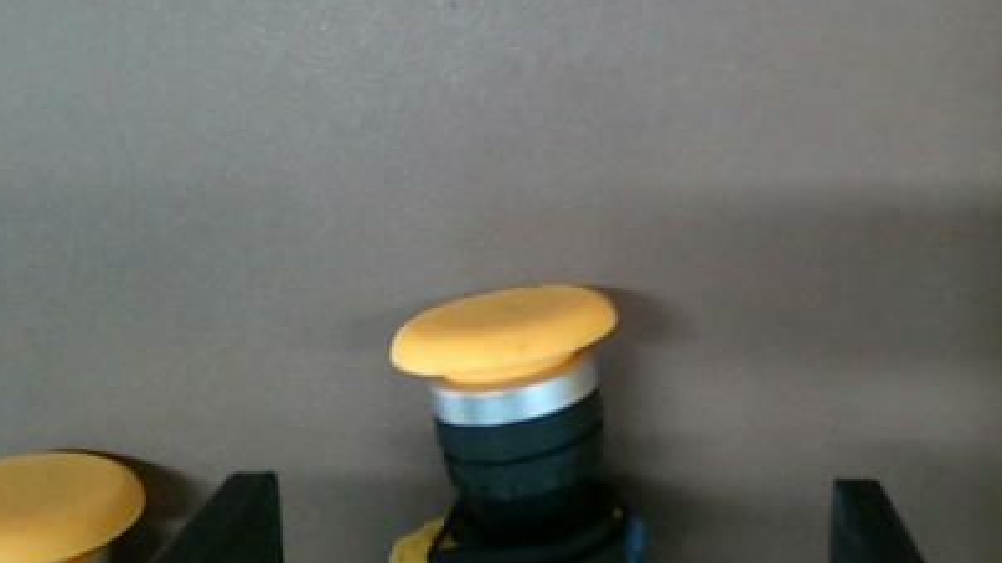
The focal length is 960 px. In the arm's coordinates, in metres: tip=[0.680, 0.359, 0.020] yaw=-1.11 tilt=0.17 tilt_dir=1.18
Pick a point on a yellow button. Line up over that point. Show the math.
Yellow button: at (8, 522)
Going straight down, the gripper lands at: (566, 499)
Gap right in the image ≈ -0.101 m
Gap up in the image ≈ -0.005 m
Image right, in the arm's axes = (cos(yaw), sin(yaw)) = (cos(-1.11), sin(-1.11)) = (0.445, -0.896)
Image up, in the arm's axes = (-sin(yaw), cos(yaw)) = (0.896, 0.445)
Move = gap right × image right + gap up × image up = -0.101 × (0.445, -0.896) + (-0.005) × (0.896, 0.445) = (-0.049, 0.088) m
New position = tip + move = (0.680, 0.359) + (-0.049, 0.088) = (0.631, 0.447) m
Length of the move = √((-0.049)² + 0.088²) = 0.101 m
Already lined up (within 0.02 m)? 0.101 ≥ 0.02, so no
